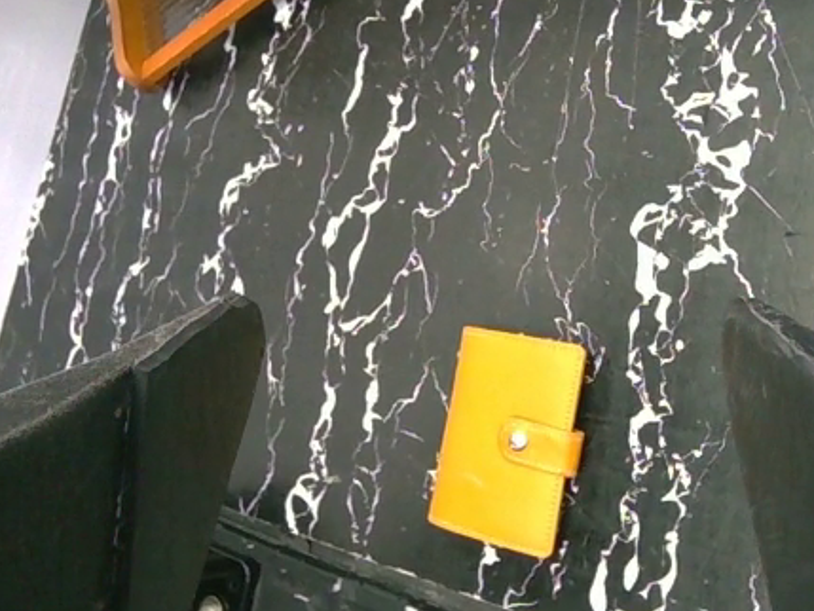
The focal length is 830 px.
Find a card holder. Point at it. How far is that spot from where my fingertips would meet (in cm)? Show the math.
Where the fingertips would meet: pixel (485, 316), depth ≈ 14.9 cm
Card holder: pixel (513, 443), depth ≈ 41.2 cm
Ahead = object depth - fingertip depth = 41.2 - 14.9 = 26.3 cm
Right of the fingertips ≈ 0.0 cm
Down from the fingertips ≈ 9.4 cm
Straight-line distance = sqrt(ahead^2 + right^2 + down^2) = sqrt(26.3^2 + 0.0^2 + 9.4^2) = 27.9 cm
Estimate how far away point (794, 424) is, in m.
0.110
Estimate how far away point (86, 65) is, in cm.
72.3
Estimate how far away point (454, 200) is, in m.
0.491
